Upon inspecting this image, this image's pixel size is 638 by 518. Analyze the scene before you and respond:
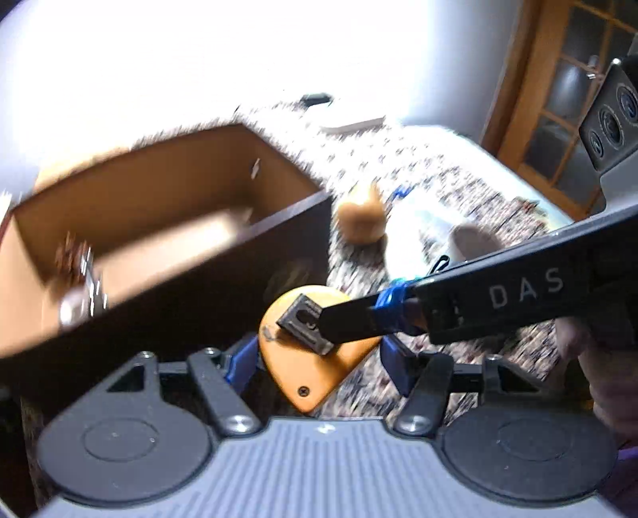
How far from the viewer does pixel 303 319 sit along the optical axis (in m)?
0.136

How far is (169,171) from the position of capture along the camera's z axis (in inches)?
11.59

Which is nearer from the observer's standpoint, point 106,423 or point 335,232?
point 106,423

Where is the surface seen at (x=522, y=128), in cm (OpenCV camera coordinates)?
(100.8, -71.5, 118.7)

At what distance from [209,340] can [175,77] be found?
0.577 metres

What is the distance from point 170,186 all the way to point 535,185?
168.5cm

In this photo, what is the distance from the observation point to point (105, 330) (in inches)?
5.52

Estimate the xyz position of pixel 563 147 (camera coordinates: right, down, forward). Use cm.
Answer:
(119.0, -59.5, 106.4)

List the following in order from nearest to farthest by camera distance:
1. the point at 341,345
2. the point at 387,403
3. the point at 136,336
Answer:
the point at 341,345
the point at 136,336
the point at 387,403

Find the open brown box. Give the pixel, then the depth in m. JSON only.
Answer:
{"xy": [167, 199], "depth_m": 0.315}

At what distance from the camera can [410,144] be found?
1.784ft

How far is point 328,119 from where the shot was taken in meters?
0.514

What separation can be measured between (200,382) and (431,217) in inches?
14.39

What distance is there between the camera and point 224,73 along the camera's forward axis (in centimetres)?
53.7

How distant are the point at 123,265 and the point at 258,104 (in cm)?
54.0

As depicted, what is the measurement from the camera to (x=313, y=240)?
8.70 inches

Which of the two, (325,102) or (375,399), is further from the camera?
(325,102)

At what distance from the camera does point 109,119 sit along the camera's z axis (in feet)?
1.462
